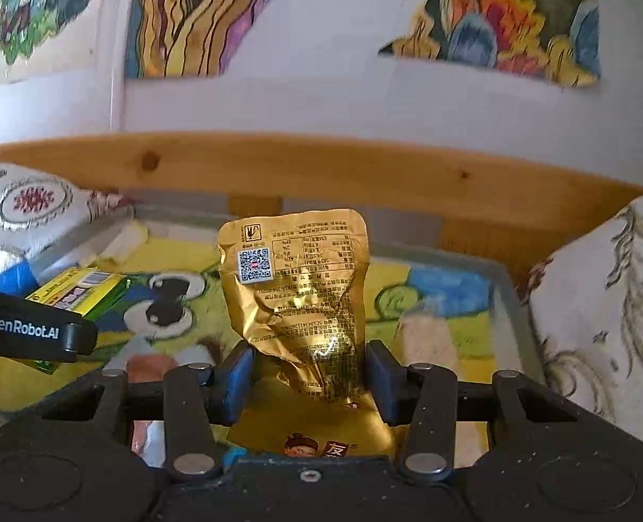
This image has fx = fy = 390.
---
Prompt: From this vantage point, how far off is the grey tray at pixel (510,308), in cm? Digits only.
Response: 25

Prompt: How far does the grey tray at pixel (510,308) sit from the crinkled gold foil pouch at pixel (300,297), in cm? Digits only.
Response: 17

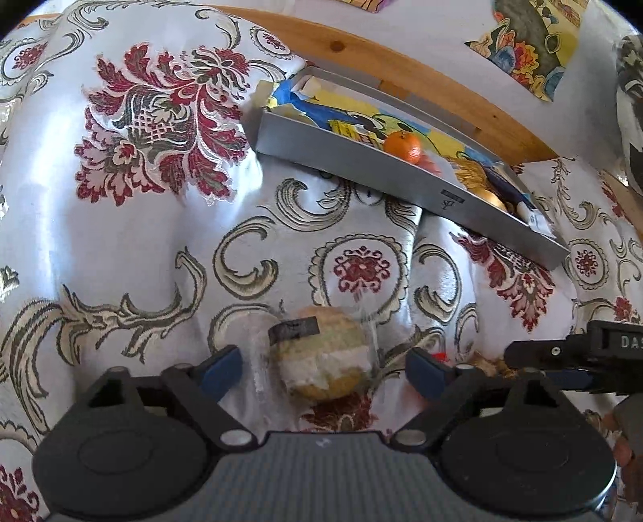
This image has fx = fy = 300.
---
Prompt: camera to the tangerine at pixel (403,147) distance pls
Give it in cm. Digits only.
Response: 24

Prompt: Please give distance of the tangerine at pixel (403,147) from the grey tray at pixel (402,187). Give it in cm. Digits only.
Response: 4

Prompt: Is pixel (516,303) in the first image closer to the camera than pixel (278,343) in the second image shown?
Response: No.

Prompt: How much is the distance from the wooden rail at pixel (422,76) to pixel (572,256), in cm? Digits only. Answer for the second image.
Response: 34

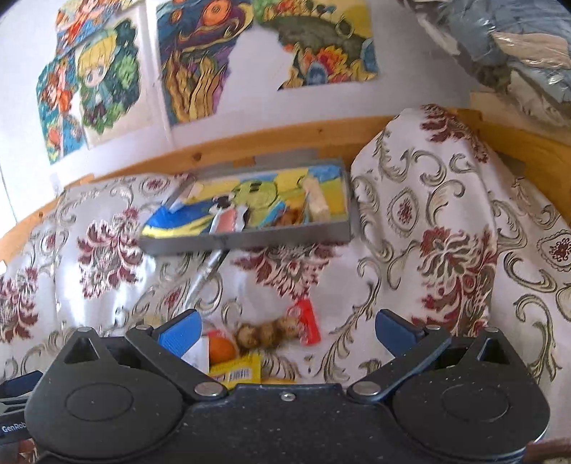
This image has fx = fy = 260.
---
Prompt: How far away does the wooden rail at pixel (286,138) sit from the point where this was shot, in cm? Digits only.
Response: 55

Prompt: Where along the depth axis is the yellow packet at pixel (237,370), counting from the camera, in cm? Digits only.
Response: 25

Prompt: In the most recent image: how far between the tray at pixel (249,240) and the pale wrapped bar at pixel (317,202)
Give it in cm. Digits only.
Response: 11

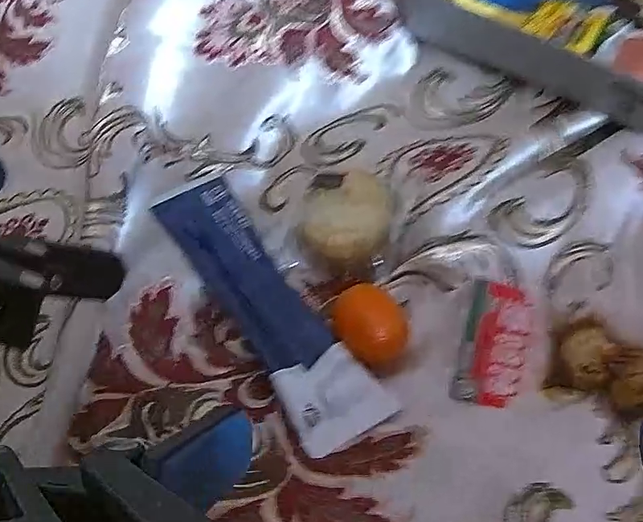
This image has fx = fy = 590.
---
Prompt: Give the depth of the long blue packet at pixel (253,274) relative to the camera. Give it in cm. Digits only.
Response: 29

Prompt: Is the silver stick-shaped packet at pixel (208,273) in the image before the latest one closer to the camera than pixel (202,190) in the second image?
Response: No.

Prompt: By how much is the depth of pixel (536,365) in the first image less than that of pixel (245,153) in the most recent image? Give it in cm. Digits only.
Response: 16

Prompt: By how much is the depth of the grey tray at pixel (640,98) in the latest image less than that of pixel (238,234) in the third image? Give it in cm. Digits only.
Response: 9

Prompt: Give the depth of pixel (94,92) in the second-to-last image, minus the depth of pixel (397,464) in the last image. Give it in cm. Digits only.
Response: 34

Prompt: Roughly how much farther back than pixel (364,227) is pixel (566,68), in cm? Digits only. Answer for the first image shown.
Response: 16

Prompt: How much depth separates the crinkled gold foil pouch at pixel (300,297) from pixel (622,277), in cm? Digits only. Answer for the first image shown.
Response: 5

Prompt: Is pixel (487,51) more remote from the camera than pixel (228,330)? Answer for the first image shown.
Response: Yes.

